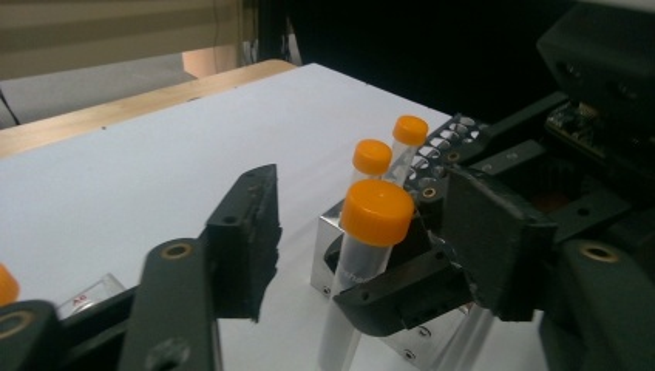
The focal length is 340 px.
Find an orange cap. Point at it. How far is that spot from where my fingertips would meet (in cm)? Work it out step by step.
Where the fingertips would meet: pixel (356, 191), depth: about 11.2 cm
Orange cap: pixel (379, 204), depth: about 10.1 cm
Ahead = object depth - fingertip depth = 10.1 - 11.2 = -1.1 cm
Right of the fingertips: about 0.6 cm
Down from the fingertips: about 0.4 cm
Distance = sqrt(ahead^2 + right^2 + down^2) = sqrt((-1.1)^2 + 0.6^2 + 0.4^2) = 1.3 cm
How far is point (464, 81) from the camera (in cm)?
104.8
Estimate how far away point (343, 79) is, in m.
0.610
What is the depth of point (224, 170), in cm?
36.1
